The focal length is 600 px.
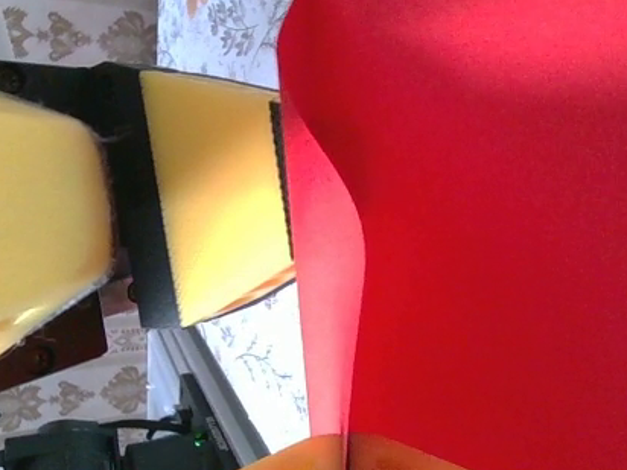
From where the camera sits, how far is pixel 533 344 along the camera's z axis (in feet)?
0.448

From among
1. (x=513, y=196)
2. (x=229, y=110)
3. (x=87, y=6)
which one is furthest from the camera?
(x=87, y=6)

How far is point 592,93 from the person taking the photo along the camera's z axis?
12.7 cm

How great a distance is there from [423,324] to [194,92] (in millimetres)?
77

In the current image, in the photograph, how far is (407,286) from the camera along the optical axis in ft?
0.485

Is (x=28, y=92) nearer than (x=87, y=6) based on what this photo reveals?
Yes

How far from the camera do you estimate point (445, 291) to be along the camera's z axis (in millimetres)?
147

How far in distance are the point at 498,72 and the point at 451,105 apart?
0.047ft

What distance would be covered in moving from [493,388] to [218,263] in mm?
72

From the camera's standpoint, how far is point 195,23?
18.97 inches

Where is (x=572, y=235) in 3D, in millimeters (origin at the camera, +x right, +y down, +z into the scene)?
(58, 0, 130)

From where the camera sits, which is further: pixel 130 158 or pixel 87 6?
pixel 87 6

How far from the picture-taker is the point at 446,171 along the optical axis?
151 mm

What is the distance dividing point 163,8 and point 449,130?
51.4 centimetres

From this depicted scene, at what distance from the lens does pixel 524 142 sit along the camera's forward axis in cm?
13.9

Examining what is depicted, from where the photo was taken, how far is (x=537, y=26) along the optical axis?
139 millimetres

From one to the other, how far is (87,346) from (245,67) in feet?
0.875

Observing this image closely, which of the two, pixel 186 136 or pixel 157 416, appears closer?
pixel 186 136

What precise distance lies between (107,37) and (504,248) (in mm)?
601

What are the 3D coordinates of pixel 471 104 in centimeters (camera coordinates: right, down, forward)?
(4.0, -3.4, 15.1)

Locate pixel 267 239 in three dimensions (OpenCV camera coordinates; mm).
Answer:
(-9, 1, 116)

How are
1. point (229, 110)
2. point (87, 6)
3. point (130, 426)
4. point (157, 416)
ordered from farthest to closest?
point (157, 416) > point (87, 6) > point (130, 426) > point (229, 110)

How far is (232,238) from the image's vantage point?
0.121 metres
